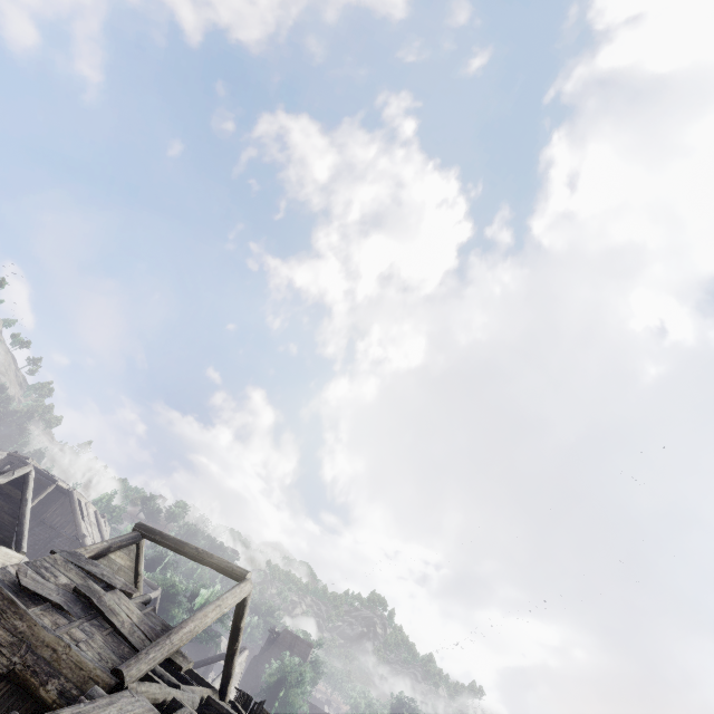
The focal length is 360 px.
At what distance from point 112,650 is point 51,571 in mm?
3238

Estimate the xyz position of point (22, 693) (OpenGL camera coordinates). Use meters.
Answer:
(-6.52, -6.56, -6.96)

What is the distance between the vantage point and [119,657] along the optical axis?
7840 mm

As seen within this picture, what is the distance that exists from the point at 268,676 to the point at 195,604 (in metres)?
10.1

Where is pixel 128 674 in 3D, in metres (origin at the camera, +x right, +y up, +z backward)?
(-4.64, -6.46, -7.26)

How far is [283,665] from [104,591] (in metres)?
38.0

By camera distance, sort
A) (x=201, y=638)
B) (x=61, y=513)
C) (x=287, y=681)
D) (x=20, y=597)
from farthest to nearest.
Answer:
(x=201, y=638), (x=287, y=681), (x=61, y=513), (x=20, y=597)

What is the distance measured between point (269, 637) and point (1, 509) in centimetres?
4092

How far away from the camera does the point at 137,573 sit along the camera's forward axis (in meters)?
13.6

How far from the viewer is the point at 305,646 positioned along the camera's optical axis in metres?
43.3

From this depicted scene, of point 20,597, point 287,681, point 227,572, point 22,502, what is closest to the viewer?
point 20,597

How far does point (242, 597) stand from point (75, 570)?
4.75m

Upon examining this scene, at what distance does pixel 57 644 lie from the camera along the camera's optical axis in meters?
7.52

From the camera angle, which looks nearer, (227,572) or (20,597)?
(20,597)

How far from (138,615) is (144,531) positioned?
189 inches

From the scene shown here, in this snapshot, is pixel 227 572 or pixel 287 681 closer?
pixel 227 572

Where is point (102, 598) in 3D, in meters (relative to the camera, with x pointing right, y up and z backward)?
(-6.43, -6.09, -9.01)

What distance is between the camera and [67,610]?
8.41 metres

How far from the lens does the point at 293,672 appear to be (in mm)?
35938

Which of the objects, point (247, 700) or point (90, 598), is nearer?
point (90, 598)

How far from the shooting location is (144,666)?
761 cm

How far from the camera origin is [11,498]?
1897 cm

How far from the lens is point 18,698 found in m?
6.90
